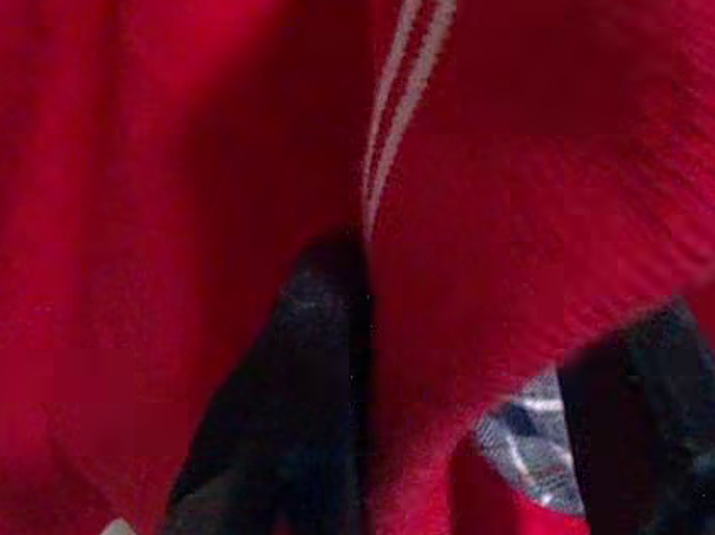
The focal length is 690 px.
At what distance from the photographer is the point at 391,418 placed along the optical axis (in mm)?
70

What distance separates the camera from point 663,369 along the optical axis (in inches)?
2.39

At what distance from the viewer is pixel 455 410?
0.202 ft

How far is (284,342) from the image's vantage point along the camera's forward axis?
0.220ft

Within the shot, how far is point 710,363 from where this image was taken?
0.197 ft

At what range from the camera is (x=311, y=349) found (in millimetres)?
67

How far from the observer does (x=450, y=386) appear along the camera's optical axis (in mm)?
62

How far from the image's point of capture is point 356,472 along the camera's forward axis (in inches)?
2.60

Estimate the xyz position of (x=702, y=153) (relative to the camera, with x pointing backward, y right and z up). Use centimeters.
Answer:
(-5.1, 2.7, 0.9)

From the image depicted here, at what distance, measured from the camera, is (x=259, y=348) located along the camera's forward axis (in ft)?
0.226
